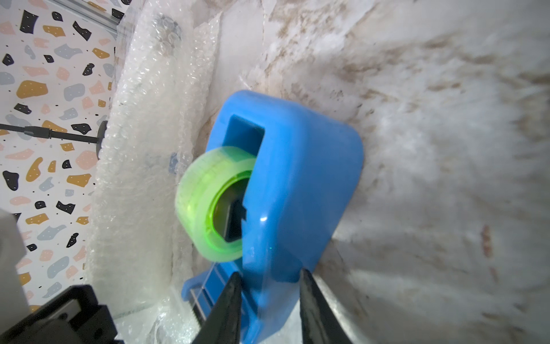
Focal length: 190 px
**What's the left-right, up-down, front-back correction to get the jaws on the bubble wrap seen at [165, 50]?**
left 10 cm, then up 10 cm, then forward 14 cm

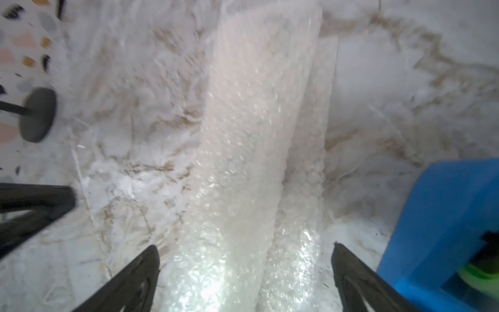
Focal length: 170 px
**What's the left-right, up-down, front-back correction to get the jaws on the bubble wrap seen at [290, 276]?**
right 4 cm, then down 8 cm, then forward 4 cm

